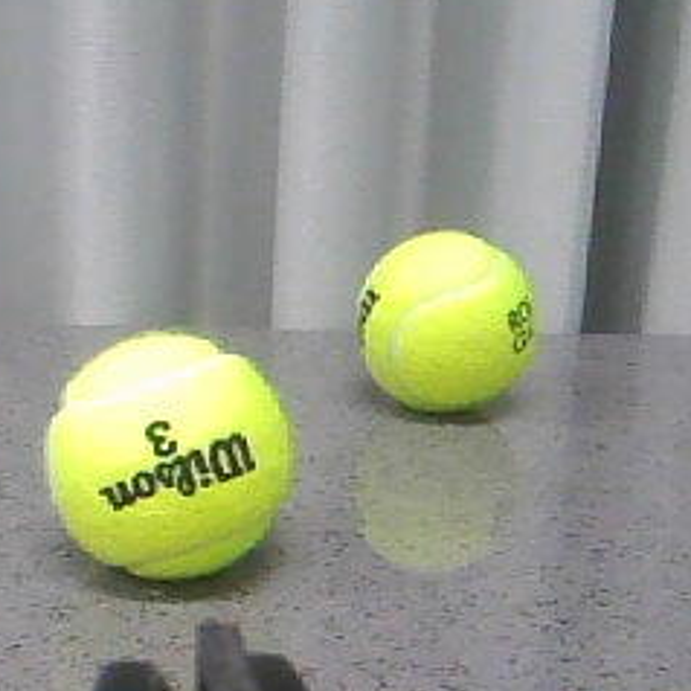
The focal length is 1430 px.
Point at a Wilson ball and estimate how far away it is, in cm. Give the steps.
Location: (169, 454)
Opposite edges: (47, 455), (294, 455)
Span in pixels = 294 - 47 = 247 px
Actual span ≈ 6.6 cm
Depth = focal length · actual span / span in pixels = 1430 · 6.6 / 247 = 38.2 cm
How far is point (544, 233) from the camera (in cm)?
64.8
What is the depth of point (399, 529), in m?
0.436
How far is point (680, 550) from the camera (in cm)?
42.4
